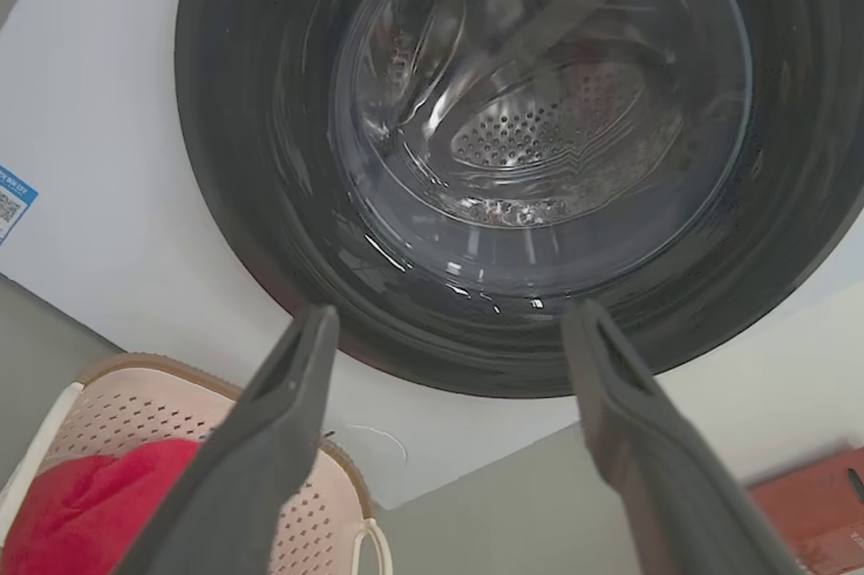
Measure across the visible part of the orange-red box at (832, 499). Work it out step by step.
True size ≈ 25.5 cm
Edge pixels: (818, 463), (858, 567)
Size in the image = √((858 − 818)² + (567 − 463)²) = 111 px
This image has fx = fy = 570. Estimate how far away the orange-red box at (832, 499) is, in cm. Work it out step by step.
Distance = focal length × true size / size in the image = 570 × 25.5 / 111 = 130.9 cm
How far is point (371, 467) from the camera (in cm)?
67.1
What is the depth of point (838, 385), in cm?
121.3
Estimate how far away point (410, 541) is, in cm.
75.8
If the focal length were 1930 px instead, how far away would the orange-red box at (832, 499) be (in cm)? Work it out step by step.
Distance = focal length × true size / size in the image = 1930 × 25.5 / 111 = 443.4 cm
